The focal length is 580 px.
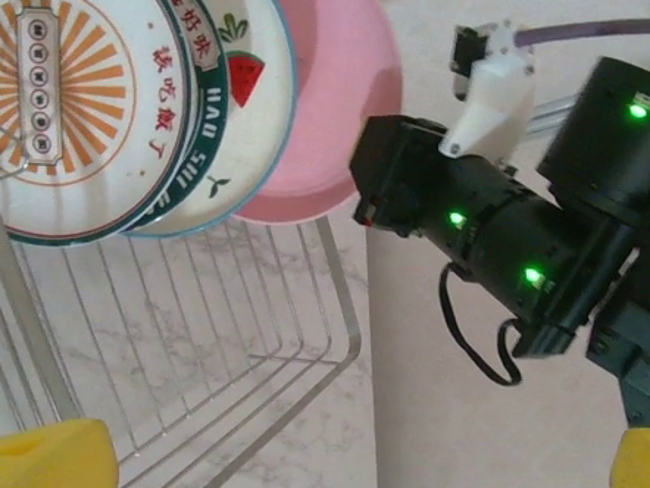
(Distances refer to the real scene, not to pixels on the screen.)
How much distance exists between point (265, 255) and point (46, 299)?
0.273 m

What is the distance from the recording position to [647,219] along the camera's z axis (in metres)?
0.254

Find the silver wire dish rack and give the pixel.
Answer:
(237, 368)

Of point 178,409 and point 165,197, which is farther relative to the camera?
point 178,409

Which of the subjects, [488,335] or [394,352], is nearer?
[488,335]

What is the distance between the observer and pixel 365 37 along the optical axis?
1.289 feet

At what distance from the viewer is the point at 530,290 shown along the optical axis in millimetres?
272

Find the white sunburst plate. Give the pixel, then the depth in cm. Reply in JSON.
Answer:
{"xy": [31, 72], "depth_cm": 34.8}

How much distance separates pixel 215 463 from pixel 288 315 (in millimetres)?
198

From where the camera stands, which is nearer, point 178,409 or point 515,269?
point 515,269

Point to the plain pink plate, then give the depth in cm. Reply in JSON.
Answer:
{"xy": [325, 72], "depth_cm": 40.8}

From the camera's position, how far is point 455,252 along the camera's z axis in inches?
12.33

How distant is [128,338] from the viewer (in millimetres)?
474

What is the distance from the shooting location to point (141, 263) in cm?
50.3

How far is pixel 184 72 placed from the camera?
0.329 m

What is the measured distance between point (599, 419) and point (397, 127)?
0.552 meters

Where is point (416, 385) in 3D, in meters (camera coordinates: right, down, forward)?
(0.136, 0.210, 0.834)

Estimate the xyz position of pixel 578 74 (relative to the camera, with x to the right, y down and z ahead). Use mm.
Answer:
(334, -223, 747)

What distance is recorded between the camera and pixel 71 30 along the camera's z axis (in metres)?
0.342

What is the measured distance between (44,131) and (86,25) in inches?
2.59
